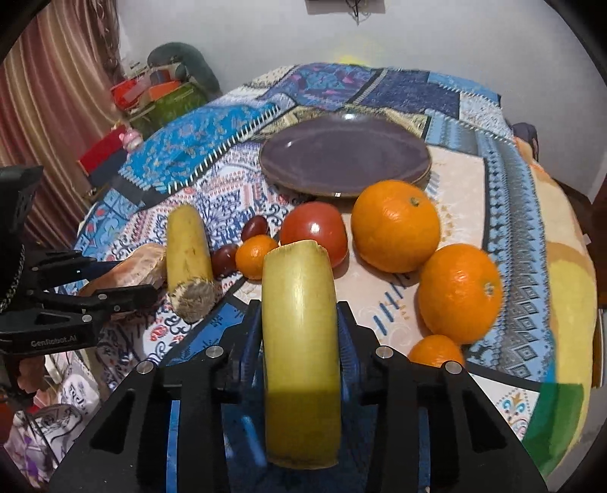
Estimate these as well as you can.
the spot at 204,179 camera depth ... 28.4 cm
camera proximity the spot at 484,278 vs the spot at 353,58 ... the spot at 484,278
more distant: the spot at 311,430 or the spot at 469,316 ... the spot at 469,316
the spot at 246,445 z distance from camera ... 9.3 cm
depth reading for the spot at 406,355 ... 12.3 cm
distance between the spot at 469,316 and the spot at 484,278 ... 2.3 cm
